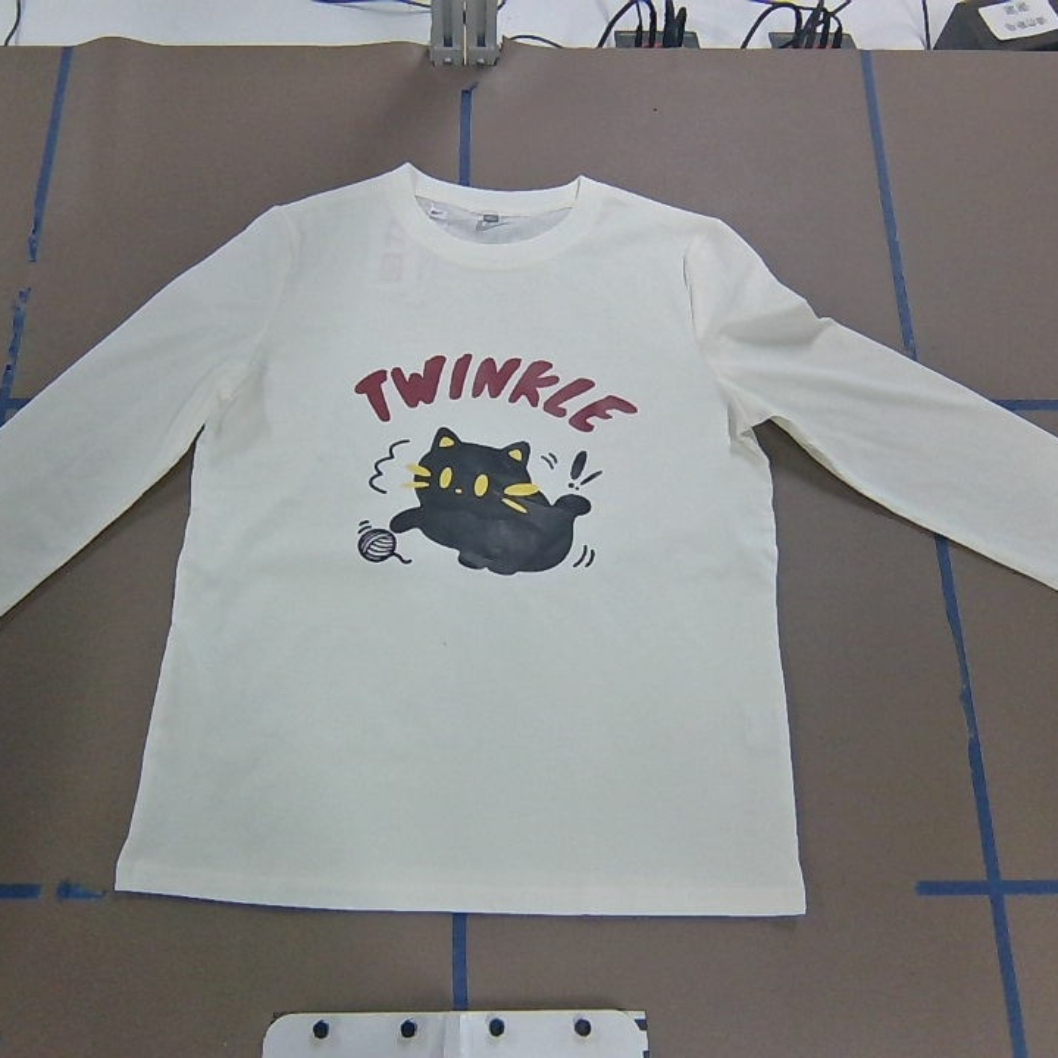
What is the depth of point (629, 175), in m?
0.986
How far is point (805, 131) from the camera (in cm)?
101.5
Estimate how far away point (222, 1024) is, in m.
0.724
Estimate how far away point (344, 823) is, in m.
0.770
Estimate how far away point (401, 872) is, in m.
0.759
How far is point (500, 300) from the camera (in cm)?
93.4
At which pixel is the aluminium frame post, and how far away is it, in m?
(463, 33), 0.989 m
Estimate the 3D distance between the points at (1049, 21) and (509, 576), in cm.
87.6
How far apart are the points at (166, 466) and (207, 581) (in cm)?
10.8
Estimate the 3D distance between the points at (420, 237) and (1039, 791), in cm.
69.8
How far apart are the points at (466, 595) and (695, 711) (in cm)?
20.3
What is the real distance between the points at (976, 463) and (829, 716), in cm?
26.7
